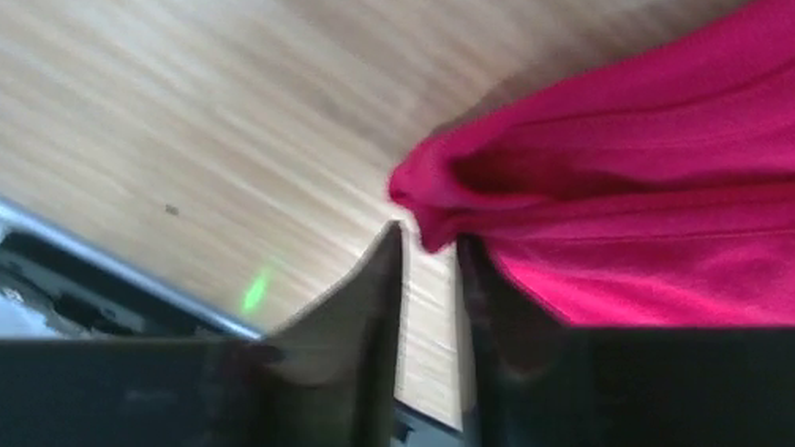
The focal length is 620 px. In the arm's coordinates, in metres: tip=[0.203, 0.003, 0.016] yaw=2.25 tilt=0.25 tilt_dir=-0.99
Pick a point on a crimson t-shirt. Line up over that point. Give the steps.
Crimson t-shirt: pixel (697, 179)
Going straight down, the gripper lands at: (432, 239)
Error right in the picture ≈ 0.054 m
Error up in the picture ≈ 0.030 m
Picture right, in the arm's axes = (cos(yaw), sin(yaw)) = (cos(2.25), sin(2.25)) = (-0.628, 0.778)
Picture up, in the arm's axes = (-sin(yaw), cos(yaw)) = (-0.778, -0.628)
Move = error right * picture right + error up * picture up = 0.054 * (-0.628, 0.778) + 0.030 * (-0.778, -0.628) = (-0.057, 0.023) m
Goal = tip + move = (0.203, 0.003) + (-0.057, 0.023) = (0.146, 0.026) m
Distance to move = sqrt((-0.057)^2 + 0.023^2) = 0.061 m
Already lined up (within 0.02 m)? 0.061 >= 0.02, so no
